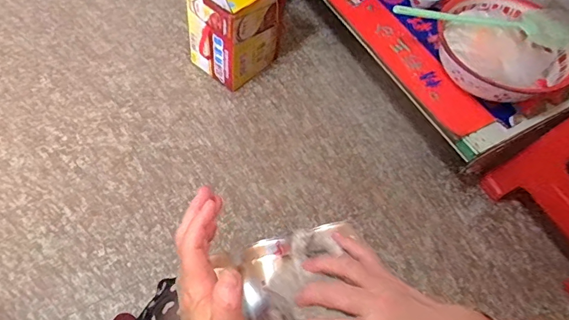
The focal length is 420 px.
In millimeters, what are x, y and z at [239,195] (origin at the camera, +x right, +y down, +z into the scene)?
(-116, 90, 1059)

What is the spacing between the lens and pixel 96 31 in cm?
131.0

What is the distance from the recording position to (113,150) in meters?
1.088

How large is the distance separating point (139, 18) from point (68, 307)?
928 millimetres

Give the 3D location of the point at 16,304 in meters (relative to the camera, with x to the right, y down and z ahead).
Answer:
(-0.571, 0.307, 0.863)

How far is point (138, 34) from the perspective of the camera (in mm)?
1320

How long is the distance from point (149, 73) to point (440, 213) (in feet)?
2.965

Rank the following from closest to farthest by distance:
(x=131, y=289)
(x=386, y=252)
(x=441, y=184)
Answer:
(x=131, y=289), (x=386, y=252), (x=441, y=184)

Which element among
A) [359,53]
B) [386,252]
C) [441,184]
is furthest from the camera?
[359,53]

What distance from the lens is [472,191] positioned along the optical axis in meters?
1.154

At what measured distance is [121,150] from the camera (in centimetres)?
108.9

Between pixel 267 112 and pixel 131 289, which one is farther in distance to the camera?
pixel 267 112

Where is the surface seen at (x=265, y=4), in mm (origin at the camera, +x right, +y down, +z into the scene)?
(-49, -394, 1063)

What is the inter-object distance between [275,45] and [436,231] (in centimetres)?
68.0

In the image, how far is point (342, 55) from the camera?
1.354 meters

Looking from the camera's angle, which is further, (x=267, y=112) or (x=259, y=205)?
(x=267, y=112)

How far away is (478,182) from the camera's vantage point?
45.79 inches

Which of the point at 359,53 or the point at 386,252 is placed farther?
the point at 359,53

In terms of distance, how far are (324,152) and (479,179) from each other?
419 millimetres

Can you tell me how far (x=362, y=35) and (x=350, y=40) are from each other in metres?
0.194

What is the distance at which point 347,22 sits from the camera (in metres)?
1.189

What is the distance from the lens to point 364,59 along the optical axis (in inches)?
52.00

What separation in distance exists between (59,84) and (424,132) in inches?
41.28
